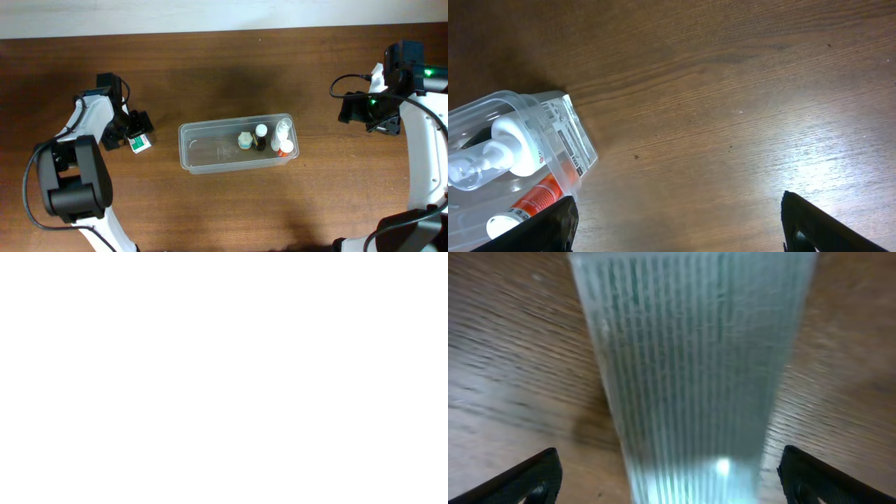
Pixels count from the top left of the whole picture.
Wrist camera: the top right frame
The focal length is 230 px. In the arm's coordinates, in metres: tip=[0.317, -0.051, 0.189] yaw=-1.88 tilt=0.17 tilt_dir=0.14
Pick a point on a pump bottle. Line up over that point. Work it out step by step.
Pump bottle: at (511, 143)
Spot straight below the gripper: (683, 110)
Offset right in the picture ≈ -0.148 m
Offset up in the picture ≈ -0.011 m
Picture right, in the arm's axes = (cos(yaw), sin(yaw)) = (cos(-1.88), sin(-1.88)) = (-0.304, -0.953)
Picture up, in the arm's axes = (-sin(yaw), cos(yaw)) = (0.953, -0.304)
Move = offset right × picture right + offset up × picture up = -0.148 × (-0.304, -0.953) + (-0.011) × (0.953, -0.304) = (0.035, 0.144) m
Goal = tip + move = (0.317, -0.051) + (0.035, 0.144) = (0.352, 0.093) m
Distance to move = √(0.035² + 0.144²) = 0.148 m
Lined up before moving (within 0.02 m)? 0.148 ≥ 0.02, so no
